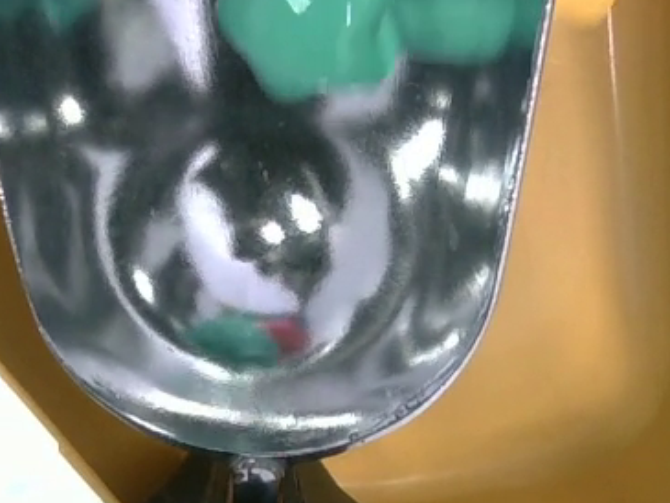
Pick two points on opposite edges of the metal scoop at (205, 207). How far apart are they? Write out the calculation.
True size ≈ 6.3 cm
Endpoints: (2, 207), (513, 207)
Size in pixels = 513 - 2 = 511 px
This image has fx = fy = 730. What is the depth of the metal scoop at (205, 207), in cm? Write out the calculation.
Depth = focal length · true size / size in pixels = 730 · 6.3 / 511 = 9.0 cm
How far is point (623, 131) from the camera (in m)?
0.118
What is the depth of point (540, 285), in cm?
13.9
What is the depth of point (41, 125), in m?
0.085
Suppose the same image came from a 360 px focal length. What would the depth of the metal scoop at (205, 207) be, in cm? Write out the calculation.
Depth = focal length · true size / size in pixels = 360 · 6.3 / 511 = 4.4 cm
